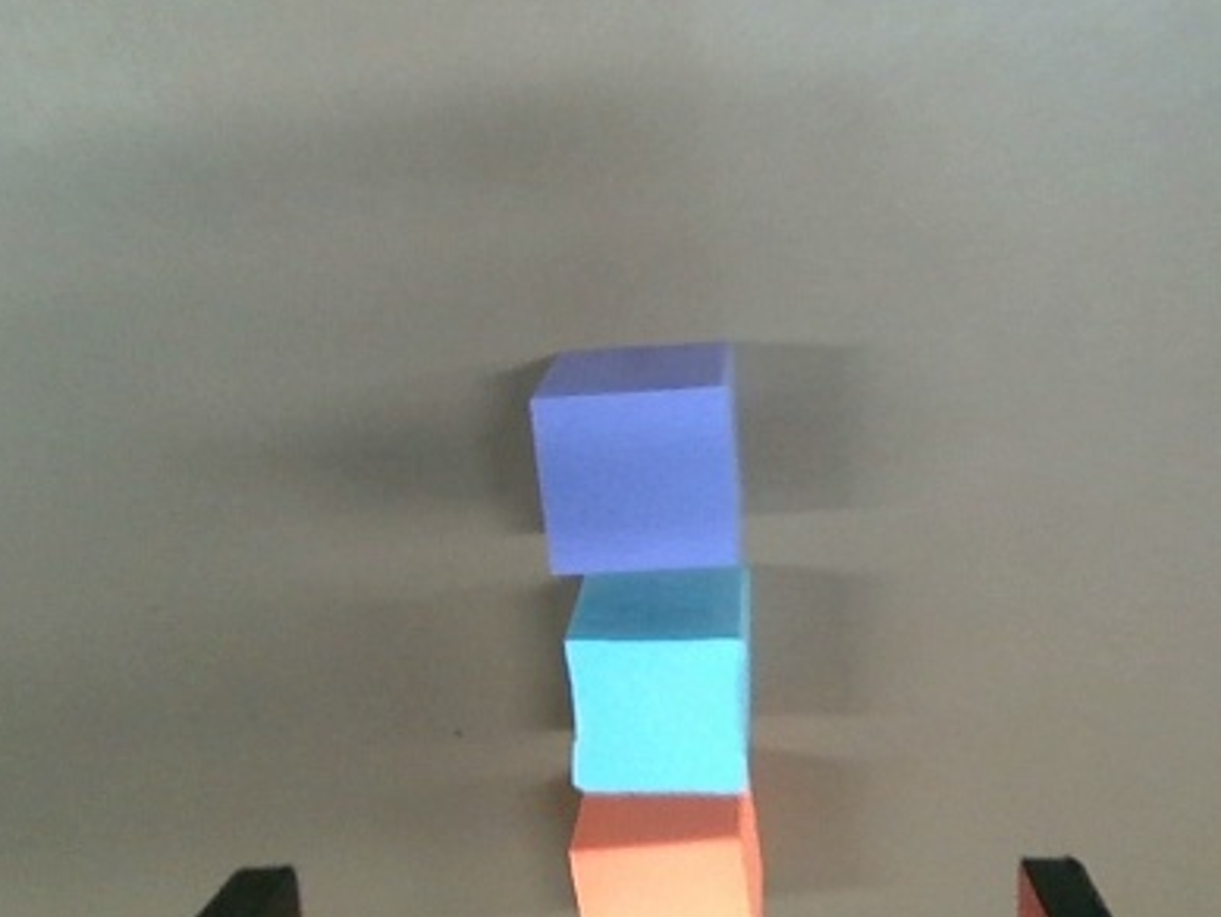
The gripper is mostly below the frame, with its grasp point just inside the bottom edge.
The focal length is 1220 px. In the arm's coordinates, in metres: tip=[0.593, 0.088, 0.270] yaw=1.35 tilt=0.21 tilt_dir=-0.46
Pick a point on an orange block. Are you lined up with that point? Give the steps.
Orange block: pixel (666, 865)
Spot straight below the gripper: (735, 401)
Error right in the image ≈ -0.025 m
Error up in the image ≈ -0.171 m
Image right, in the arm's axes = (cos(yaw), sin(yaw)) = (cos(1.35), sin(1.35)) = (0.219, 0.976)
Image up, in the arm's axes = (-sin(yaw), cos(yaw)) = (-0.976, 0.219)
Move = error right × image right + error up × image up = -0.025 × (0.219, 0.976) + (-0.171) × (-0.976, 0.219) = (0.161, -0.062) m
New position = tip + move = (0.593, 0.088) + (0.161, -0.062) = (0.754, 0.026) m
Length of the move = √(0.161² + (-0.062)²) = 0.173 m
Lined up (within 0.02 m)? 0.173 ≥ 0.02, so no
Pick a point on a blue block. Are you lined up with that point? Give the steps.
Blue block: pixel (654, 639)
Spot straight below the gripper: (735, 401)
Error right in the image ≈ -0.025 m
Error up in the image ≈ -0.074 m
Image right, in the arm's axes = (cos(yaw), sin(yaw)) = (cos(1.35), sin(1.35)) = (0.219, 0.976)
Image up, in the arm's axes = (-sin(yaw), cos(yaw)) = (-0.976, 0.219)
Move = error right × image right + error up × image up = -0.025 × (0.219, 0.976) + (-0.074) × (-0.976, 0.219) = (0.067, -0.041) m
New position = tip + move = (0.593, 0.088) + (0.067, -0.041) = (0.660, 0.047) m
Length of the move = √(0.067² + (-0.041)²) = 0.079 m
Lined up (within 0.02 m)? 0.079 ≥ 0.02, so no
